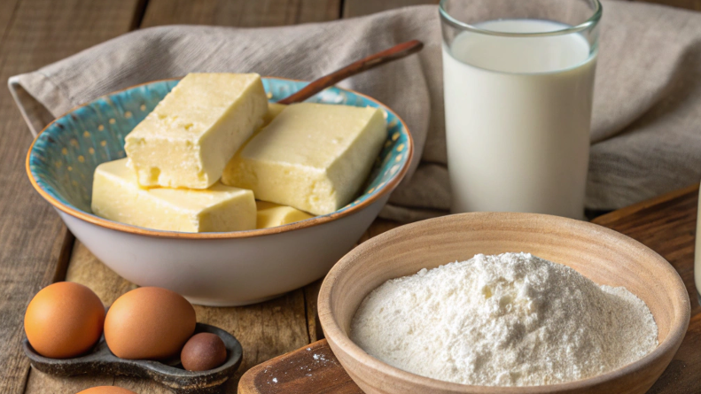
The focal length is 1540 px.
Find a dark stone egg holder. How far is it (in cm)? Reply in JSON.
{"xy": [146, 367], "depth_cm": 79.7}
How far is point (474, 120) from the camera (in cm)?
91.2
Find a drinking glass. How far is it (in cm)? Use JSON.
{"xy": [518, 94], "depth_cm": 88.8}
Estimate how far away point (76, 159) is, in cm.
90.7
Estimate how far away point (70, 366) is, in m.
0.802
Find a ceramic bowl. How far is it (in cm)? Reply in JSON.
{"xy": [202, 251], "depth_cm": 82.7}
